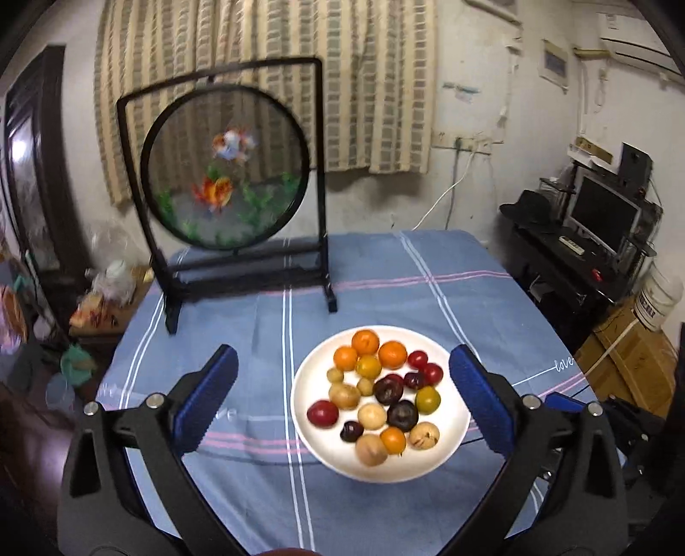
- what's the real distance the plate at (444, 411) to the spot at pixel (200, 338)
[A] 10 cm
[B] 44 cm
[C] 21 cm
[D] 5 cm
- B
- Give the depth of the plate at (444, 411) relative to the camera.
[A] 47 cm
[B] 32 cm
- B
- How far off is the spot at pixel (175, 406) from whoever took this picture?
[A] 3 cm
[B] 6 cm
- B
